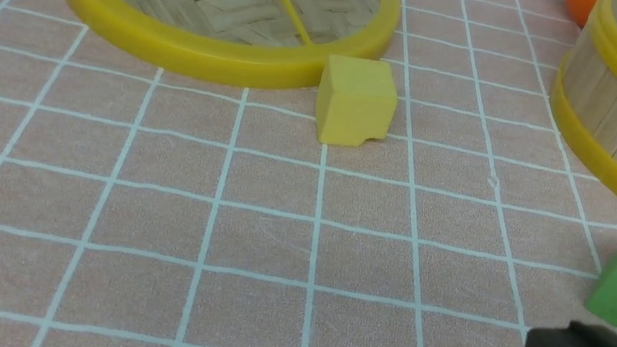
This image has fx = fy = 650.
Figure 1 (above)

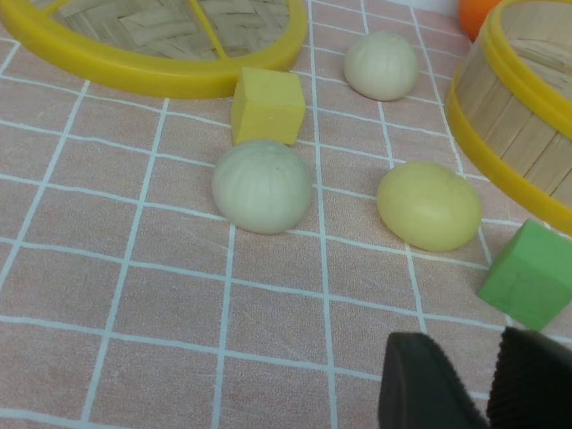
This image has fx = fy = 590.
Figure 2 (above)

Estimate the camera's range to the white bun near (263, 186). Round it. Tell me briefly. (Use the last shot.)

Depth: 12 in.

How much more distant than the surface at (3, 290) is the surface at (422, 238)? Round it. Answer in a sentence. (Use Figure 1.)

Depth difference is 3 in.

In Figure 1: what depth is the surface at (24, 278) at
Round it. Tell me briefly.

Approximately 10 in.

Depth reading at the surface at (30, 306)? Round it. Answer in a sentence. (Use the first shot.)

It's about 10 in away.

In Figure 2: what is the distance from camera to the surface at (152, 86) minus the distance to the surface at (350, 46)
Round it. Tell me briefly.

Close to -5 in.

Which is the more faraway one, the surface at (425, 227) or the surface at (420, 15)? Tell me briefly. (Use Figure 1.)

The surface at (420, 15), by depth.

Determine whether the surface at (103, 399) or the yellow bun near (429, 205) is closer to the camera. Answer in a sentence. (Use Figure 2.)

The nearer one is the surface at (103, 399).

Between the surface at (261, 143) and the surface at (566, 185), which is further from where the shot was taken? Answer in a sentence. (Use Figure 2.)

I think the surface at (566, 185).

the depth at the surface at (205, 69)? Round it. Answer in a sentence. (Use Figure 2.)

It's 15 in away.

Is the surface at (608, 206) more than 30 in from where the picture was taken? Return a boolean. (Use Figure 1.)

false

